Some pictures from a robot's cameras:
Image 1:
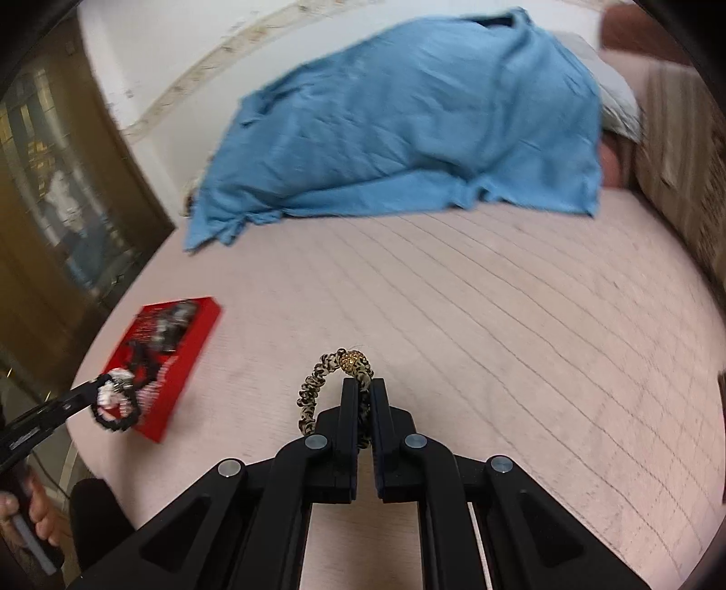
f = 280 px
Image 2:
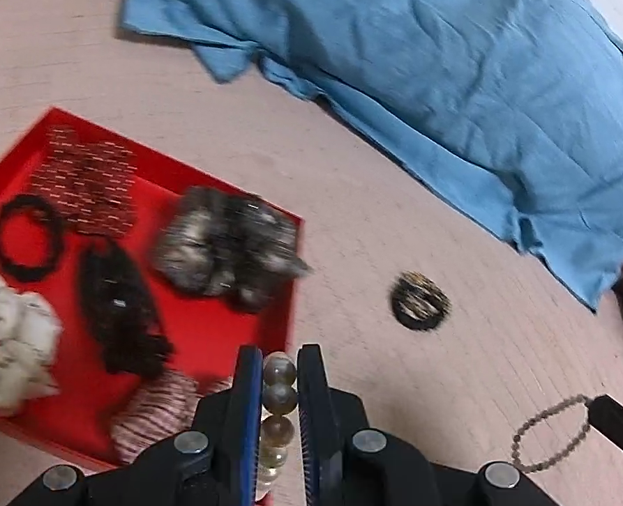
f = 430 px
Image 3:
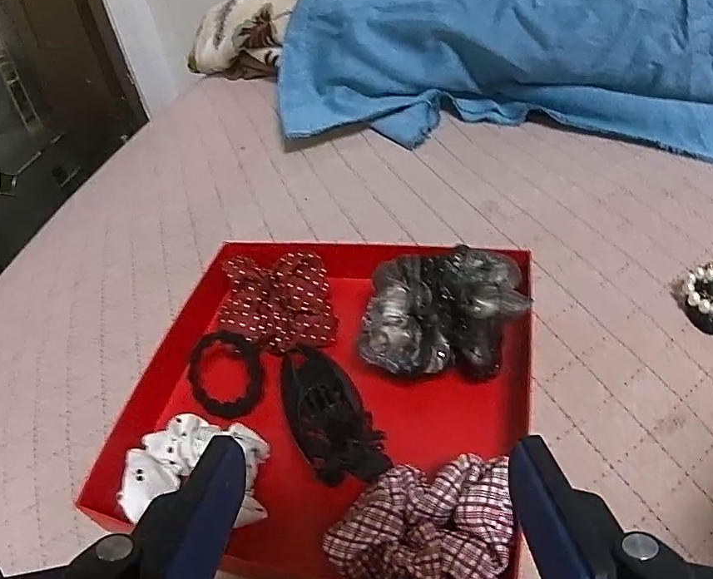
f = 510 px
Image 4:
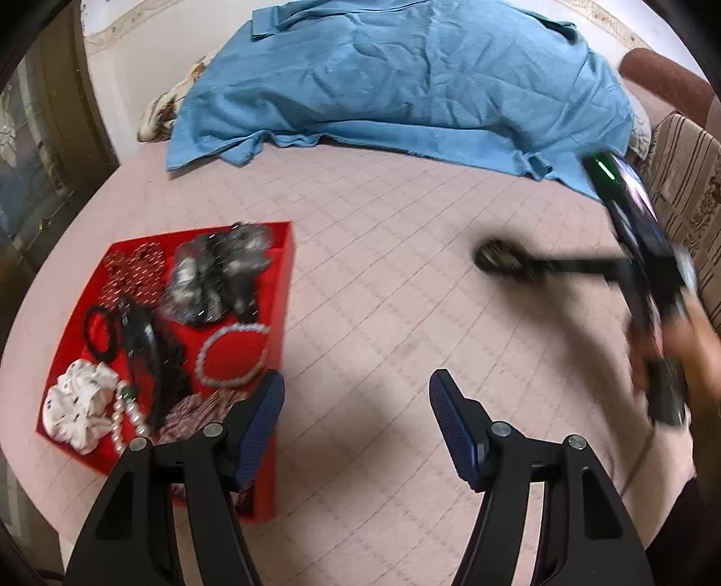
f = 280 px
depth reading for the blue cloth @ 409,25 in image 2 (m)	0.528
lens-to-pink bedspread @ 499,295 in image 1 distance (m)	0.281
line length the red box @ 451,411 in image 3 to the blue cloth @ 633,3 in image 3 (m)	0.466
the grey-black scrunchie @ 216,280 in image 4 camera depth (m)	0.190
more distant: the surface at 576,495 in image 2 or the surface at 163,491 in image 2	surface at 576,495 in image 2
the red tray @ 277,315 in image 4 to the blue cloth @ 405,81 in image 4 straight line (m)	0.423
